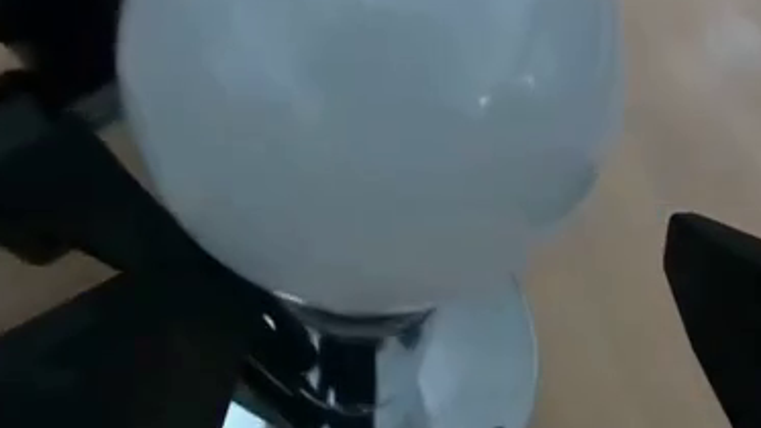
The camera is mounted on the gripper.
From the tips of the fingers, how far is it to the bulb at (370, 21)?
That's about 0.046 meters.
